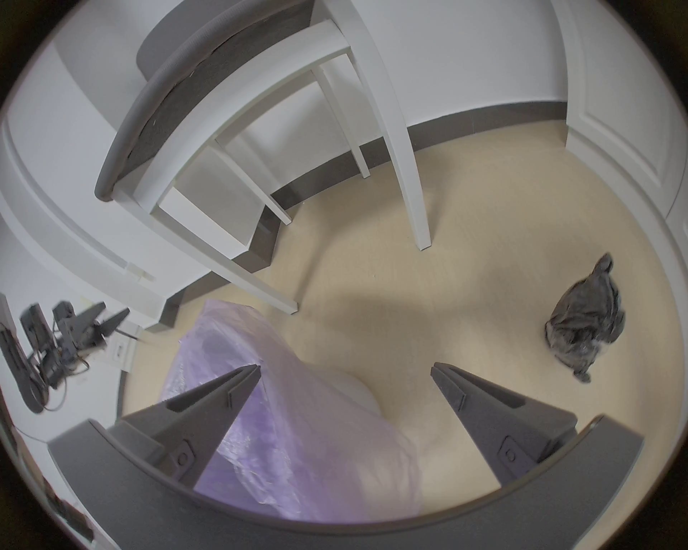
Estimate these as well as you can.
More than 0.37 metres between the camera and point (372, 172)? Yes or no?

Yes.

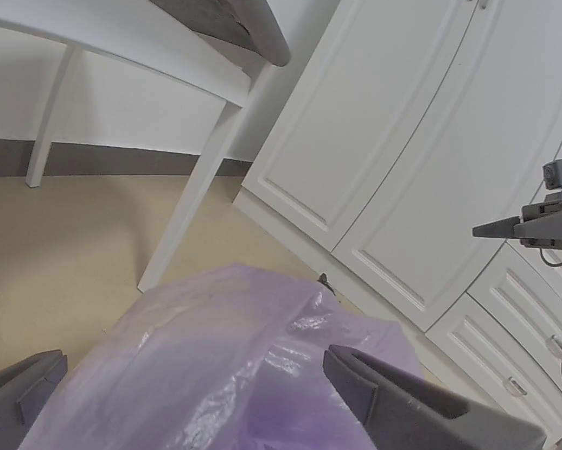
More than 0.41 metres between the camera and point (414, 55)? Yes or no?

Yes.

